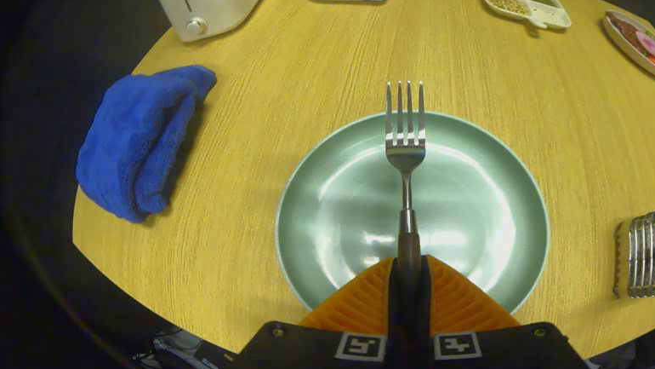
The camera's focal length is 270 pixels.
**Question:** Depth of point x=473, y=19 from the viewer in cm?
**Answer:** Roughly 27.3 cm

**Question:** Depth of point x=365, y=181 from the viewer in cm?
**Answer:** Roughly 21.6 cm

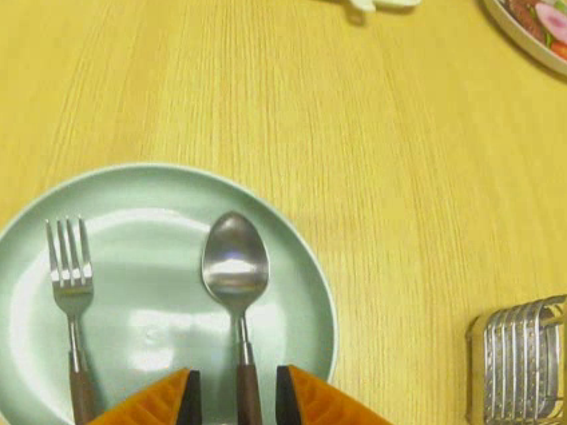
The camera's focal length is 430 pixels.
**Question:** Depth of point x=393, y=222 from the viewer in cm?
**Answer:** Roughly 29.4 cm

**Question:** Depth of point x=92, y=82 from the viewer in cm?
**Answer:** Roughly 28.6 cm

